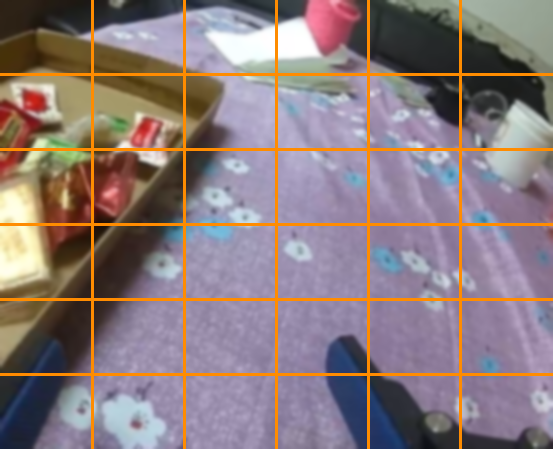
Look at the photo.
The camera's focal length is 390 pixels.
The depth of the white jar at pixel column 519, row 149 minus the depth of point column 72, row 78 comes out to 16.2 centimetres.
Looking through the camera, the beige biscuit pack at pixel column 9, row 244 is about 15.2 centimetres away.
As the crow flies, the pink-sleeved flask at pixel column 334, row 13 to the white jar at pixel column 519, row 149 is 33.9 centimetres.
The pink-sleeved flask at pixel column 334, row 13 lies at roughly 53.7 centimetres from the camera.
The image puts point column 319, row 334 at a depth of 20.3 centimetres.
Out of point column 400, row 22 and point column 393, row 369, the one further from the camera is point column 400, row 22.
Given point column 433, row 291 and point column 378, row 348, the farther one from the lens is point column 433, row 291.
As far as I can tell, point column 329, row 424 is 16.4 centimetres from the camera.
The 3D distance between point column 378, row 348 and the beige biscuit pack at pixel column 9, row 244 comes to 20.2 centimetres.
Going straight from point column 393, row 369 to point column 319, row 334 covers 4.9 centimetres.
